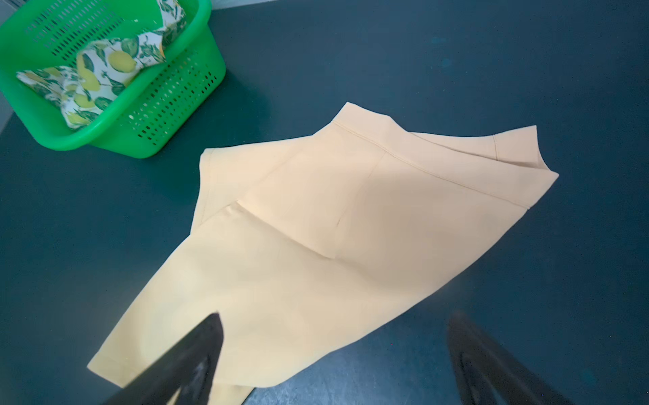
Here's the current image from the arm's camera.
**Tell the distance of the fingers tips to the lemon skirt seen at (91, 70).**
Estimated at 0.361 m.

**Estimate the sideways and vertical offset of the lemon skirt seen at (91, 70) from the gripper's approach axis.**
In the gripper's own frame, pointing the fingers straight at the lemon skirt seen at (91, 70) calls for a shift of 0.266 m to the left and 0.091 m up.

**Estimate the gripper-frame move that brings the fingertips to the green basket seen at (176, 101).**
Shift 0.220 m to the left, 0.054 m up and 0.289 m forward.

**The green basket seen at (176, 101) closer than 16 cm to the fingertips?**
No.

